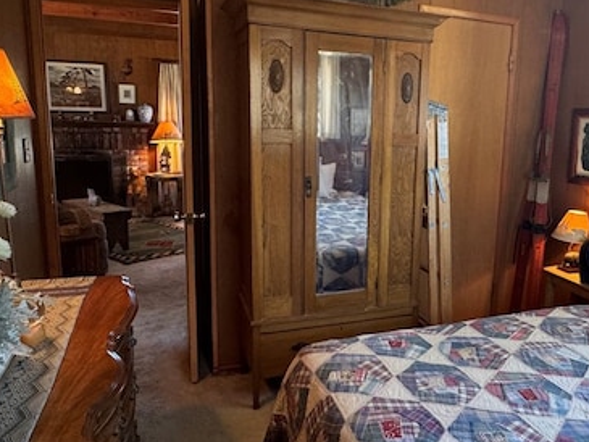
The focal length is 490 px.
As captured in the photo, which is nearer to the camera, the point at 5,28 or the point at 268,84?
the point at 268,84

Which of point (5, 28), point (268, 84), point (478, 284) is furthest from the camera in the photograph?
point (478, 284)

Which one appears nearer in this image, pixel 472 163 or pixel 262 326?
pixel 262 326

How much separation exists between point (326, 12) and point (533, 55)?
1709 mm

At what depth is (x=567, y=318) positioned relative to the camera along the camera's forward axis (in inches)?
80.6

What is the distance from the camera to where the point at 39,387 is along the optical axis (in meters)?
1.26

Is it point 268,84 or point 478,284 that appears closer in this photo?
point 268,84

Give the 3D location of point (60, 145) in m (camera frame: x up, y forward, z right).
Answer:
(1.05, 7.35, -3.13)

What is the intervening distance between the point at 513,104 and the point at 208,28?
2.03m

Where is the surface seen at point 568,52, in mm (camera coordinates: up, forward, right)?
(1163, 3062, 1885)

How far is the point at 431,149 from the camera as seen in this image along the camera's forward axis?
2.95m

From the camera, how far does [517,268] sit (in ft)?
11.1

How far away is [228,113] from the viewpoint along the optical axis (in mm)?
2819

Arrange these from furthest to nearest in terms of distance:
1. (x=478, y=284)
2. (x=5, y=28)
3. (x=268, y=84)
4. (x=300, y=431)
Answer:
(x=478, y=284) → (x=5, y=28) → (x=268, y=84) → (x=300, y=431)

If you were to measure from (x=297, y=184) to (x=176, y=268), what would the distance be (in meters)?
3.04

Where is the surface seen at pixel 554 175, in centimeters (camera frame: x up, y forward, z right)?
(33, 324, 186)

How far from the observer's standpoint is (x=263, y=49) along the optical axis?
2352 mm

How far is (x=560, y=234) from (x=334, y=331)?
1.55m

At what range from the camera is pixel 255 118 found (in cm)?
241

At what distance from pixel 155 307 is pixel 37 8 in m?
2.24

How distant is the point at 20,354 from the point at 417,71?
209 centimetres

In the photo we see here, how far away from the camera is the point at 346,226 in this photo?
8.66ft

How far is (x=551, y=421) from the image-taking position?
4.38ft
